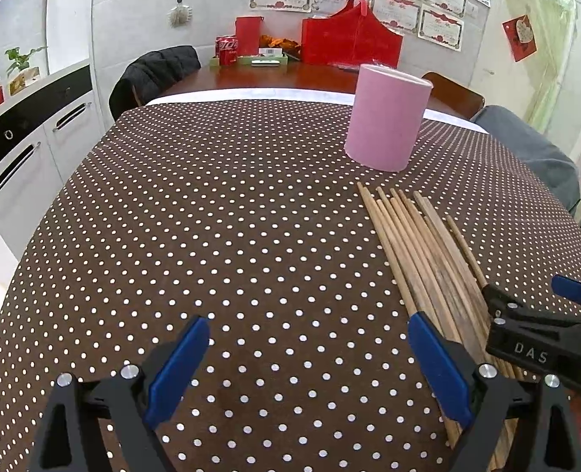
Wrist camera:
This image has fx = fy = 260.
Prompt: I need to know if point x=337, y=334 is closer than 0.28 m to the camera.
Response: Yes

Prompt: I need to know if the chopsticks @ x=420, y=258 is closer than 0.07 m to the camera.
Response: No

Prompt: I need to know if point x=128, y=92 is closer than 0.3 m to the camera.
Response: No

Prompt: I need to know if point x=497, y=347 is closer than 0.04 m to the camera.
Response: No

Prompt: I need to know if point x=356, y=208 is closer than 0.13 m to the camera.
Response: No

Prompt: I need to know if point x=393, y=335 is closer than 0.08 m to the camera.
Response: No

